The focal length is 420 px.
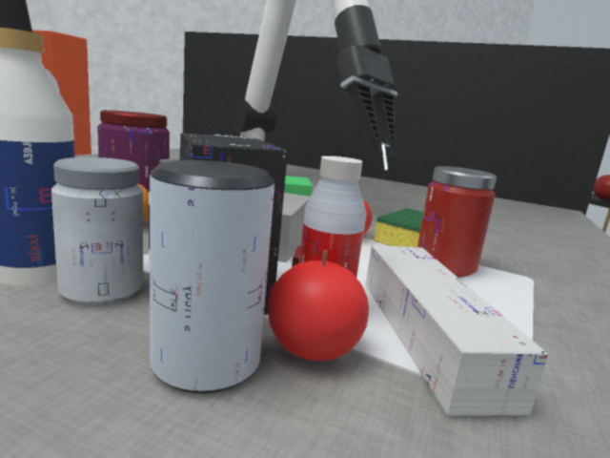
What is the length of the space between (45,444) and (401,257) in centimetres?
27.6

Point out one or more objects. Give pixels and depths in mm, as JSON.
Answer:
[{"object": "bottle", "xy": [29, 159], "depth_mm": 310}, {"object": "box", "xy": [455, 335], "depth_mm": 237}, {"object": "jar", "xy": [97, 229], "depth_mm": 294}, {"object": "can", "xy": [208, 272], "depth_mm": 209}]

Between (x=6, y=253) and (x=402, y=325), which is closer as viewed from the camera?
(x=402, y=325)

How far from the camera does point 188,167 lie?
0.222 metres

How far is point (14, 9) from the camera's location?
0.645 metres

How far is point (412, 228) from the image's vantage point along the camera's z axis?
50.9 centimetres

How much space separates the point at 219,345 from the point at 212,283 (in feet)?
0.120

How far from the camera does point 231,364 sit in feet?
0.754

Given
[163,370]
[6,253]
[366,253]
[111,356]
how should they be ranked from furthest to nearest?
[366,253] → [6,253] → [111,356] → [163,370]

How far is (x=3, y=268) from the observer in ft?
1.081

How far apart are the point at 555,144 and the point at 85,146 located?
1.628m

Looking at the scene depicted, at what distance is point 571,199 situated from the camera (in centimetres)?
94.9

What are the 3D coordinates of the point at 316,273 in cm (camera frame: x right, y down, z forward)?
(0.7, 2.7, 25.7)

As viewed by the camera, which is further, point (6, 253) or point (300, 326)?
point (6, 253)

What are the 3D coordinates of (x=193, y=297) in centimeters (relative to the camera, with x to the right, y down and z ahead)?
(-5.7, 3.5, 21.2)

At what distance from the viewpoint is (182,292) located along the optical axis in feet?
0.697

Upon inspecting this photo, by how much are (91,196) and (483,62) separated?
3.094 ft

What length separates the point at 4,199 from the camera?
313 mm
